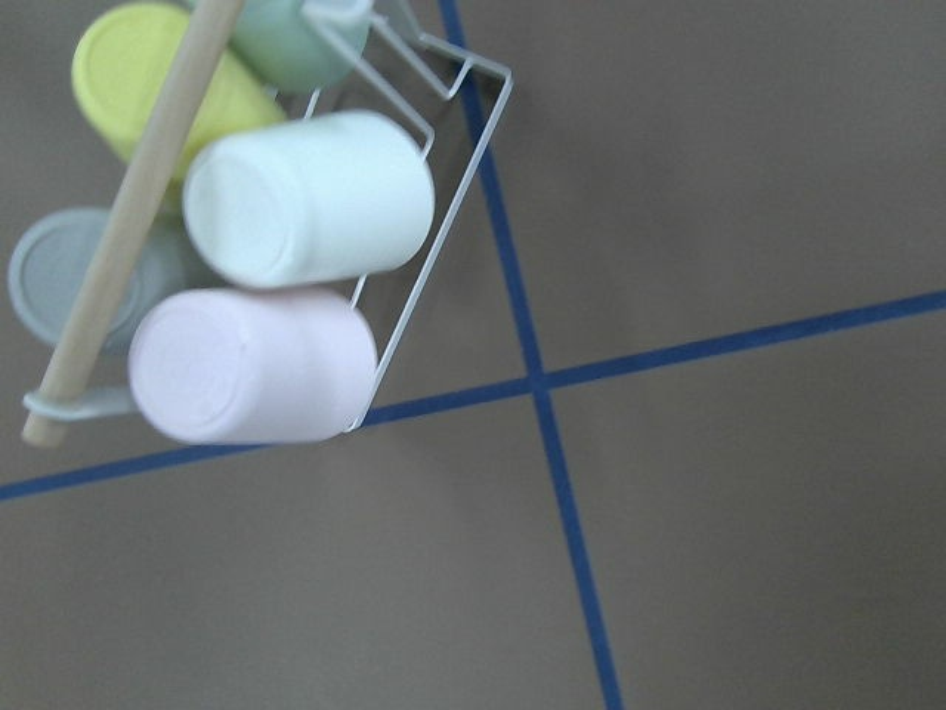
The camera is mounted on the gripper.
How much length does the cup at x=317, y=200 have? It comes to about 102 mm.
